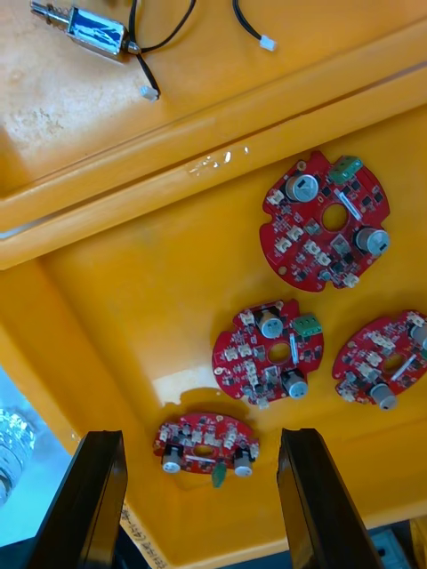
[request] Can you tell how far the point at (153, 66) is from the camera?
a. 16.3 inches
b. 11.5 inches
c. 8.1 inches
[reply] c. 8.1 inches
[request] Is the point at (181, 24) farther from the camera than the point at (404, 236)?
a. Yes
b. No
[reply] b. No
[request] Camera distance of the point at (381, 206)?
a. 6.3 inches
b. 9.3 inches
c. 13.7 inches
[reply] b. 9.3 inches
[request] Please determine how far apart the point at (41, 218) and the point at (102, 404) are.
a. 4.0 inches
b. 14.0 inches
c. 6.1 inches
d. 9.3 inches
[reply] c. 6.1 inches
